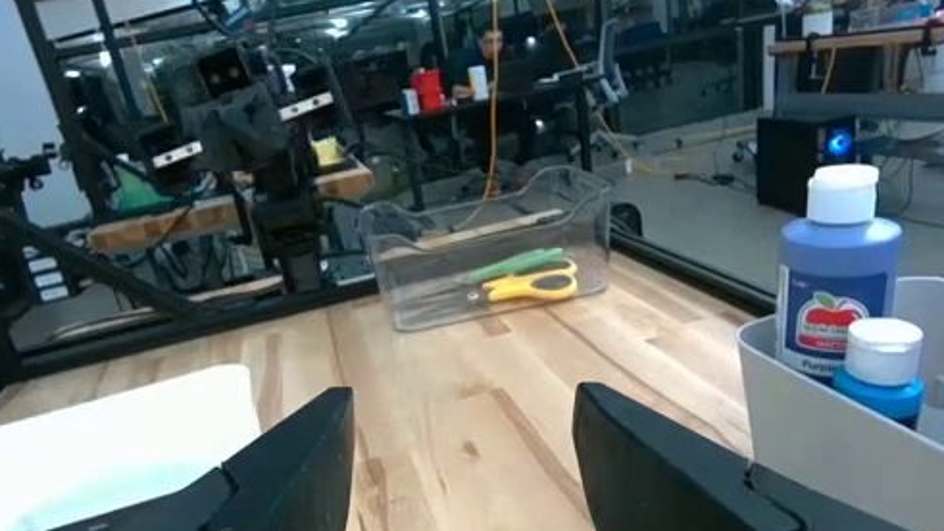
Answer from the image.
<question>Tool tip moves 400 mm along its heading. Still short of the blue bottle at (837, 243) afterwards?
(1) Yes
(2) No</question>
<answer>(2) No</answer>
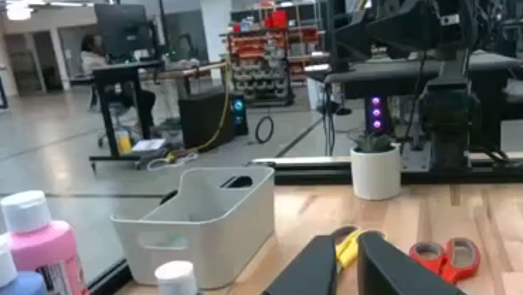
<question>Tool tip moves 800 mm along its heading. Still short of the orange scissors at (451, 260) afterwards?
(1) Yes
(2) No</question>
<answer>(2) No</answer>
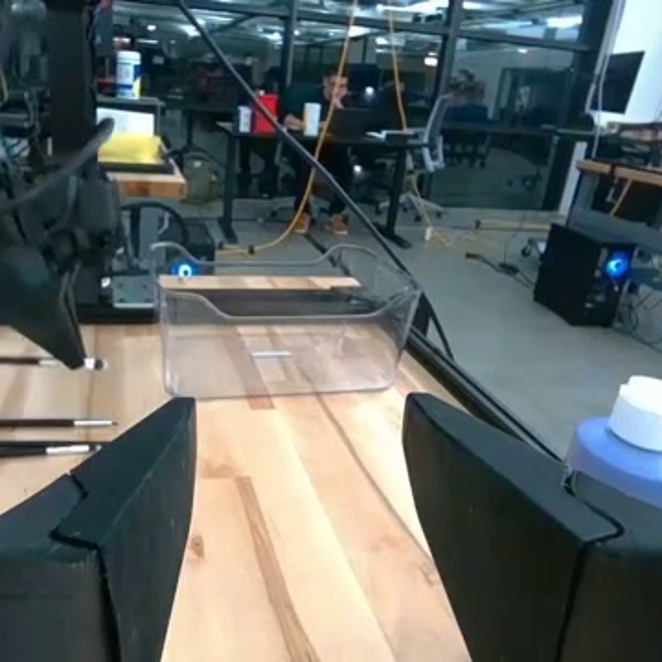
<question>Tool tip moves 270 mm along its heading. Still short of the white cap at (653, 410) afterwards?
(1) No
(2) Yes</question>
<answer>(1) No</answer>
